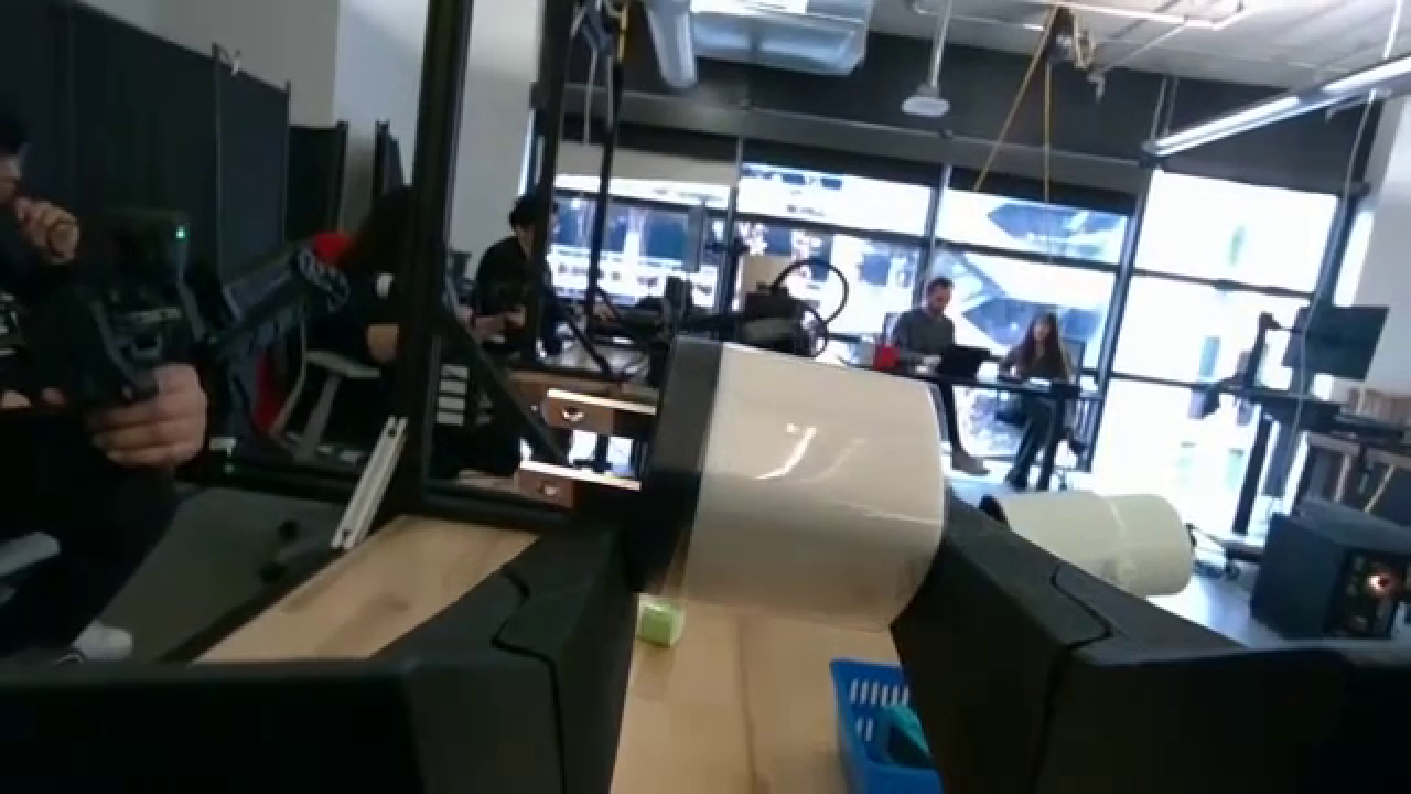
Quick check: the white roll at (x=821, y=503) wider than 1.4 cm?
A. No
B. Yes
B
Measure the straight-line distance from the white roll at (x=821, y=503) to the blue tray at (x=869, y=684).
A. 44.5 cm
B. 11.2 cm
C. 22.3 cm
A
Is the white roll at (x=821, y=503) nearer to the camera than the blue tray at (x=869, y=684), or the other way round?
A. the white roll
B. the blue tray
A
